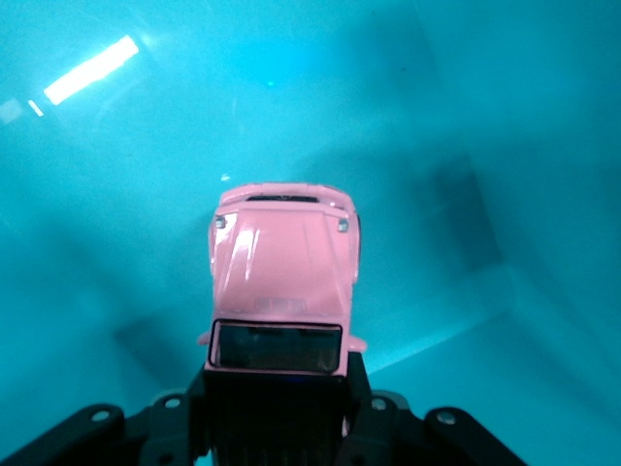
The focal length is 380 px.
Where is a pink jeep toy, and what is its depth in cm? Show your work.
Pixel: (283, 238)
Opposite edges: (281, 373), (287, 184)
Span in the image = √((287 - 281)² + (373 - 184)²) = 189 px
Physical span ≈ 6.6 cm
Distance from the camera = focal length × physical span / span in the image = 380 × 6.6 / 189 = 13.3 cm
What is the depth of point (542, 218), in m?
0.168
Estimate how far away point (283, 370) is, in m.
0.122
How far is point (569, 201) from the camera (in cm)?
14.7
